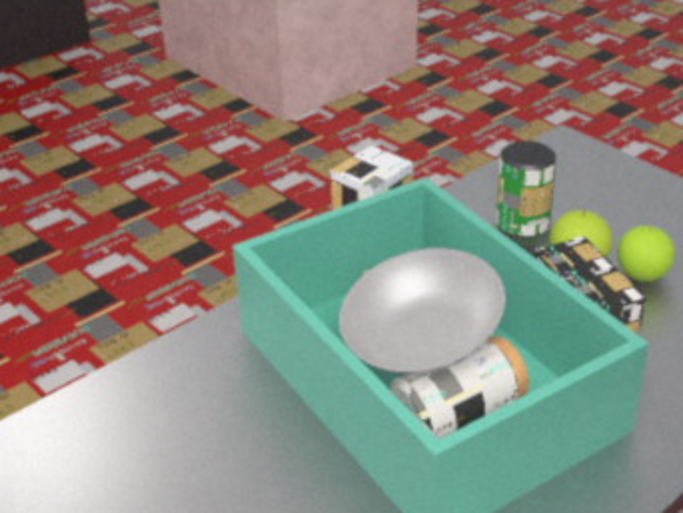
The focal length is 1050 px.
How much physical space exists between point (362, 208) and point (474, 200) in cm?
27.6

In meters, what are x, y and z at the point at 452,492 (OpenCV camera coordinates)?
(0.101, 0.213, 0.952)

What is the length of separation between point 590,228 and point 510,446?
397 mm

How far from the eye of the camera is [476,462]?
0.950m

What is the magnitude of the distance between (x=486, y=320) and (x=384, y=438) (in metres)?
0.171

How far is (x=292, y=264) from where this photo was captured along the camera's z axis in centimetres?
121.9

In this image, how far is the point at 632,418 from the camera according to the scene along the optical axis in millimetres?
1071

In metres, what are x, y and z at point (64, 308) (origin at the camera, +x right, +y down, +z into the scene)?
(-0.597, 0.112, 2.379)

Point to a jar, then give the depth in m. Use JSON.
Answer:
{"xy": [466, 388], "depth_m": 1.045}

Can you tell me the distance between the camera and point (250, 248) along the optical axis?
1174 millimetres

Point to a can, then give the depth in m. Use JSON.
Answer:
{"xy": [526, 188], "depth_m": 1.332}

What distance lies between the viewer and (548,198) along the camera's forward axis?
53.27 inches

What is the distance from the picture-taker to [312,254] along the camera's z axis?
1.228 meters

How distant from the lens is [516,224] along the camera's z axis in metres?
1.368

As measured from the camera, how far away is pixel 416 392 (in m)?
1.031

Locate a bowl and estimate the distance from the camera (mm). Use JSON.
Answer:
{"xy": [422, 310], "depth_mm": 1124}
